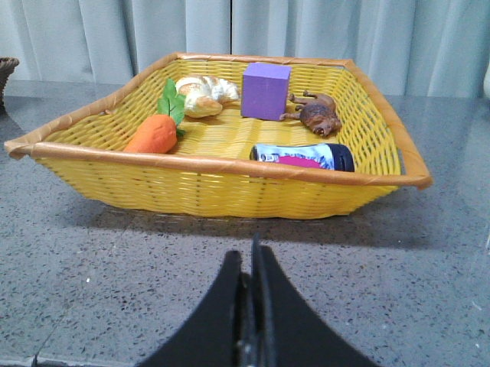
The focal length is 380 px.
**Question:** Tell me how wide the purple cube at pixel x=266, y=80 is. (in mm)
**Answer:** 61 mm

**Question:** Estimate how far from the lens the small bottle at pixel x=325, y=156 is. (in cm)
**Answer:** 29.6 cm

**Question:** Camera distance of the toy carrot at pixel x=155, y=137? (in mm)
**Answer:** 381 mm

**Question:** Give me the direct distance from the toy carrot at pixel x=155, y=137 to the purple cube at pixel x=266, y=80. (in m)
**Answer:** 0.182 m

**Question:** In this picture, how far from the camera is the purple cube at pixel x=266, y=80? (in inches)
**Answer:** 19.3 in

